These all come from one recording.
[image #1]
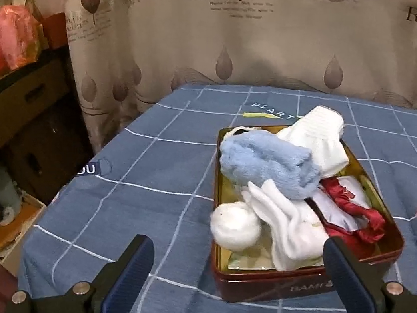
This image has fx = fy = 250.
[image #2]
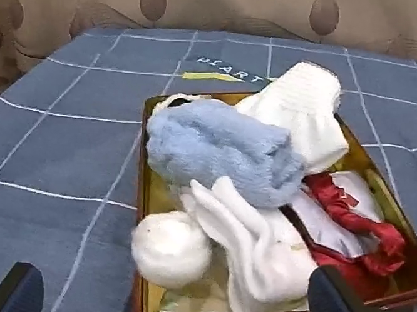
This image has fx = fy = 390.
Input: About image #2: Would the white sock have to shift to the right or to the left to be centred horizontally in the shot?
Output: left
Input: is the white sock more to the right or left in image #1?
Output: right
